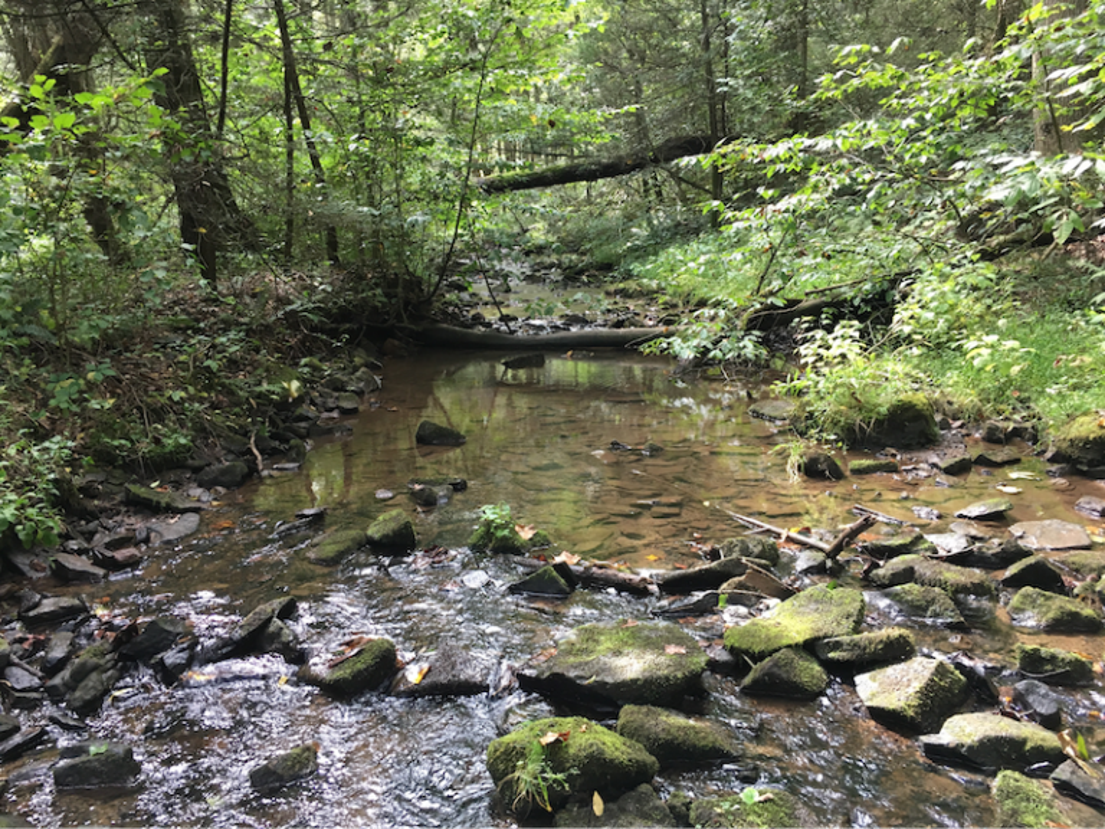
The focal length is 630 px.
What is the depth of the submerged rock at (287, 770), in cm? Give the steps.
Endpoints: (250, 784), (317, 754)
Physical span ≈ 32.7 cm
Apparent span = √((317 - 250)² + (784 - 754)²) = 73 px
Depth = focal length · physical span / apparent span = 630 · 32.7 / 73 = 282.2 cm
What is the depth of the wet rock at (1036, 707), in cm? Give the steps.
Endpoints: (1015, 683), (1060, 728)
Physical span ≈ 30.3 cm
Apparent span = √((1060 - 1015)² + (728 - 683)²) = 64 px
Depth = focal length · physical span / apparent span = 630 · 30.3 / 64 = 298.3 cm
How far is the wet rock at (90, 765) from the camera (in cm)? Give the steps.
Endpoints: (52, 769), (140, 765)
Physical span ≈ 38.7 cm
Apparent span = √((140 - 52)² + (769 - 765)²) = 88 px
Depth = focal length · physical span / apparent span = 630 · 38.7 / 88 = 277.1 cm
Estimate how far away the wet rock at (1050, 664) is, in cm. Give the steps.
Endpoints: (1017, 660), (1092, 673)
Physical span ≈ 39.1 cm
Apparent span = √((1092 - 1017)² + (673 - 660)²) = 76 px
Depth = focal length · physical span / apparent span = 630 · 39.1 / 76 = 324.1 cm
